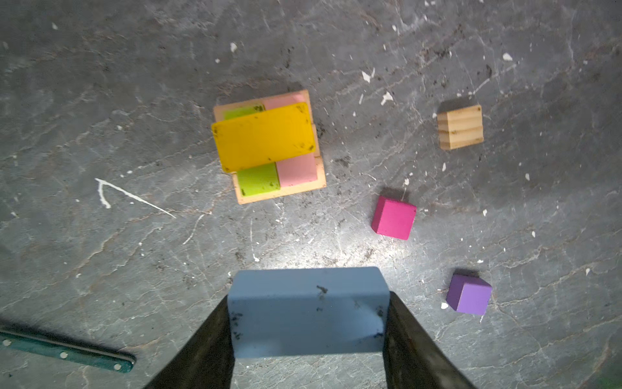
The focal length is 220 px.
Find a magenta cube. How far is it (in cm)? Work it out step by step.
Position in the image: (394, 218)
Endpoints: (374, 212), (413, 223)
Size in pixels = √((413 − 374)² + (223 − 212)²) = 41 px
Physical size ≈ 3.4 cm
Depth = focal length × physical size ÷ size in pixels = 220 × 3.4 ÷ 41 = 18.2 cm
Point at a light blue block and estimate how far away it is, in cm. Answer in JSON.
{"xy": [303, 319], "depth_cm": 8.3}
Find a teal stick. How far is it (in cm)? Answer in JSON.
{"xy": [67, 350], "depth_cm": 19.7}
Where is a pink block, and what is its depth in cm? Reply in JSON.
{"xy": [298, 171], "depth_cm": 16.4}
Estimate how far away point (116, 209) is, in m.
0.189
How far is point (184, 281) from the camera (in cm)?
20.3
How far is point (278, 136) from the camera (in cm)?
12.9
